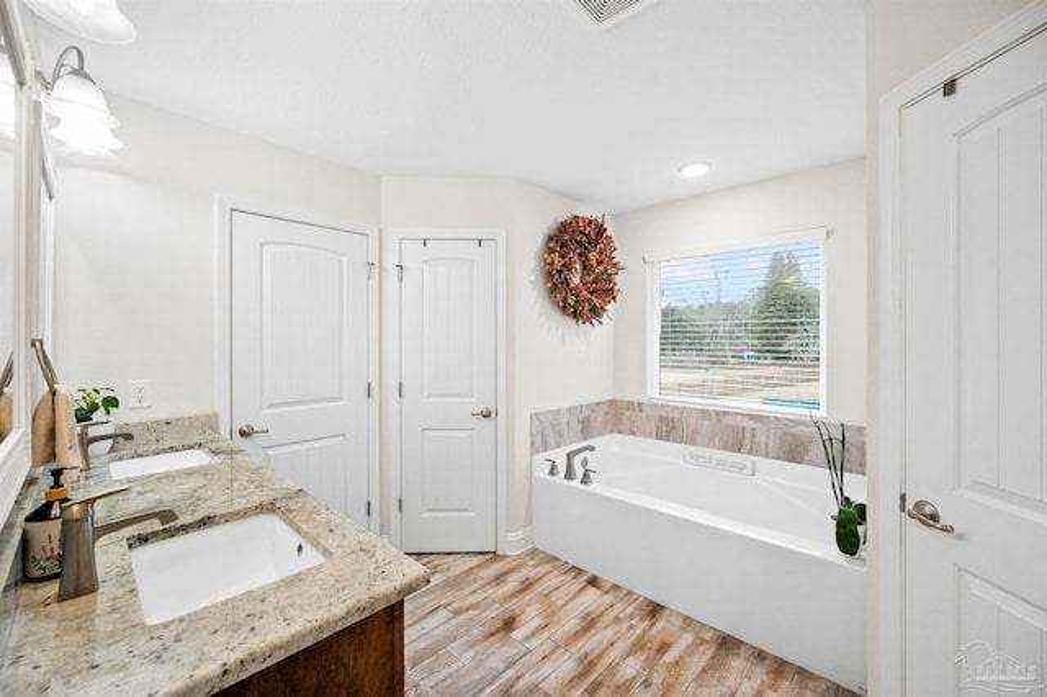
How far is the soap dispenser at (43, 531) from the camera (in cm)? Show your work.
Edge pixels: (51, 469), (37, 582)
Physical span ≈ 21.1 cm
Span in the image = √((51 − 37)² + (582 − 469)²) = 114 px
Focal length ≈ 450 px
Distance from the camera = focal length × physical span ÷ span in the image = 450 × 21.1 ÷ 114 = 83.3 cm
